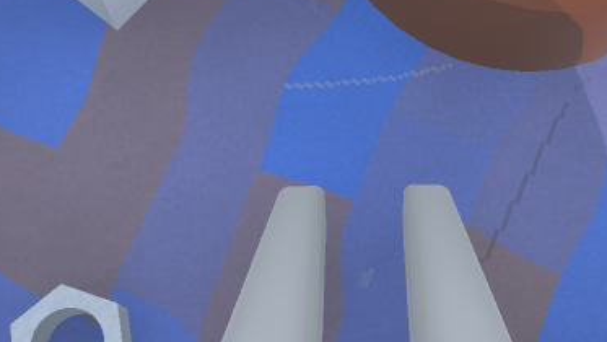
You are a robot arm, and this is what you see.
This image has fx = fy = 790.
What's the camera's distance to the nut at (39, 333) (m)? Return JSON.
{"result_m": 0.101}
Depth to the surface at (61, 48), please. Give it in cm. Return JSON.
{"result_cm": 11.7}
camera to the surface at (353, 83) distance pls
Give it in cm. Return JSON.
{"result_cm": 11.6}
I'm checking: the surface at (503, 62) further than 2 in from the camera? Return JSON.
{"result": true}
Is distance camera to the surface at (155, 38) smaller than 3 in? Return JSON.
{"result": false}
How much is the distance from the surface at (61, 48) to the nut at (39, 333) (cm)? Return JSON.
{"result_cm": 4.1}
